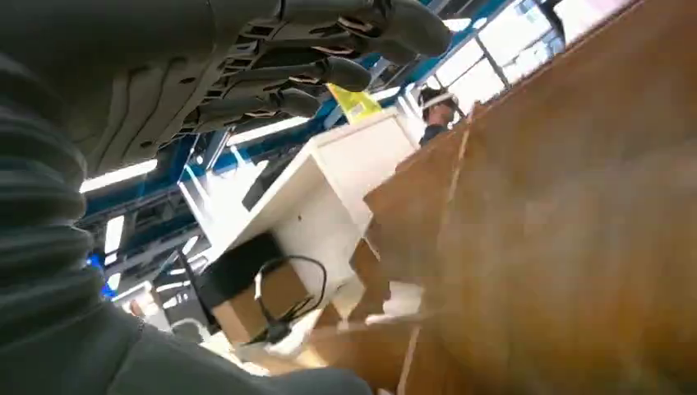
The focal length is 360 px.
Estimate the distance between the camera and pixel (301, 253). Measure in mm.
950 mm.
What's the camera's distance to pixel (316, 265)? Measure in mm.
935 mm.
need distance pixel (223, 345) to pixel (376, 169)
Measure in mm.
325 mm.
